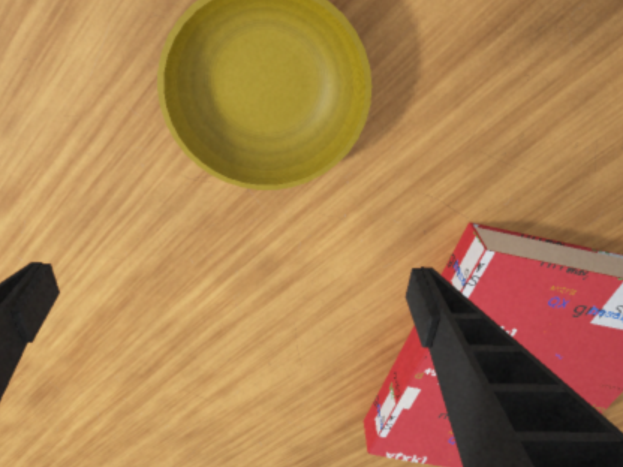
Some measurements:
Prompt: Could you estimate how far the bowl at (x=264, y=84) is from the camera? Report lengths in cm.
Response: roughly 23.2cm

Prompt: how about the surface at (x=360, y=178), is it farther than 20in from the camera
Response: no

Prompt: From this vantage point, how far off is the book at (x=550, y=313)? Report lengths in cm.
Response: roughly 29.2cm

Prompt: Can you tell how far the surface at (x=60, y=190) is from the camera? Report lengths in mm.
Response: roughly 268mm

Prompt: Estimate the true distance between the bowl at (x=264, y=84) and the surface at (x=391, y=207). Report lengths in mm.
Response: roughly 104mm

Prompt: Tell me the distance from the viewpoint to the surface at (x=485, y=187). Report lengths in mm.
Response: roughly 275mm

